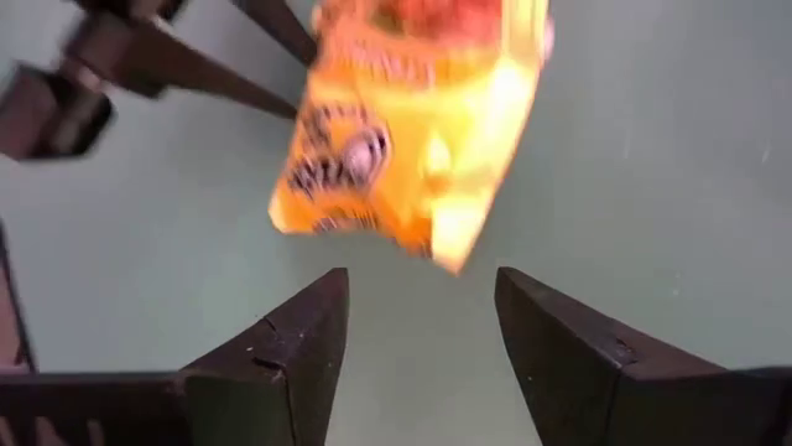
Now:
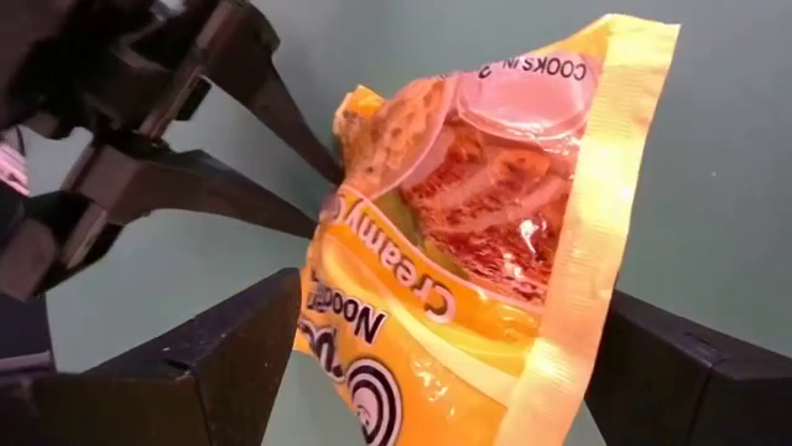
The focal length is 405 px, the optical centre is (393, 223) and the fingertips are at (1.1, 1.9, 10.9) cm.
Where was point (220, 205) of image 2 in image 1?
[218, 88]
